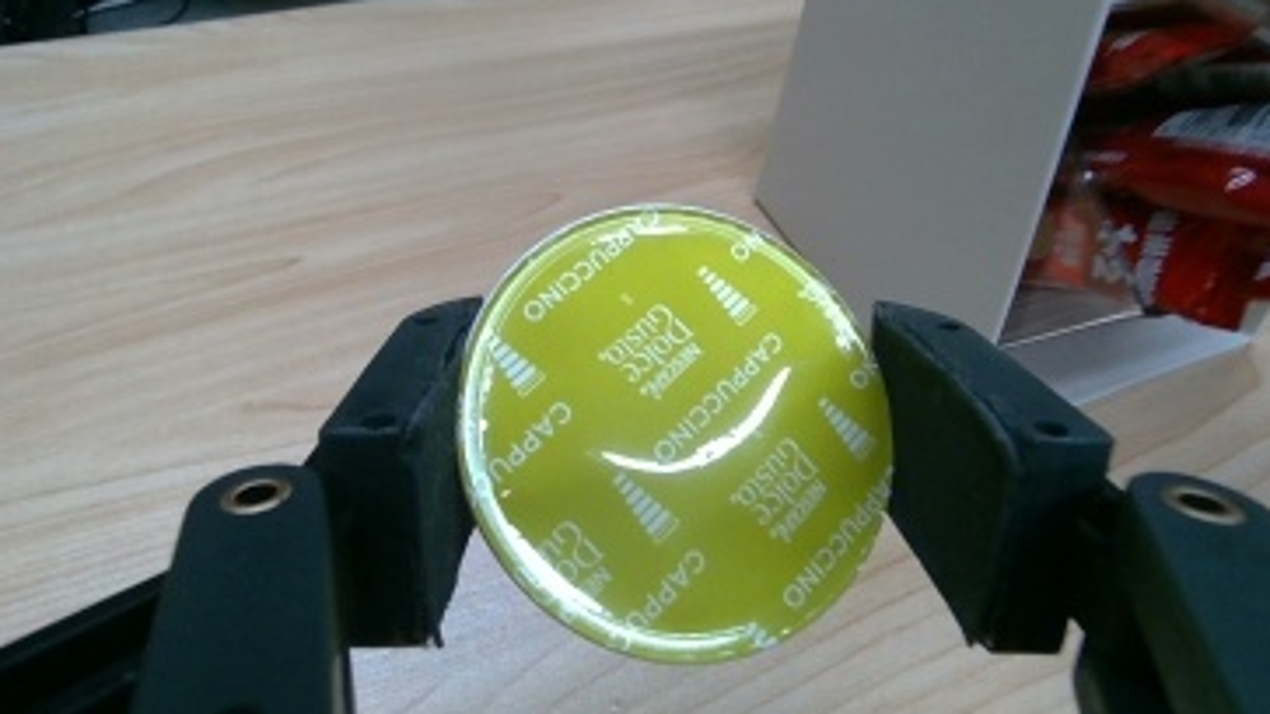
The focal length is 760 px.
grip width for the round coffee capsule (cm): 4.6
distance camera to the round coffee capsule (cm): 7.5
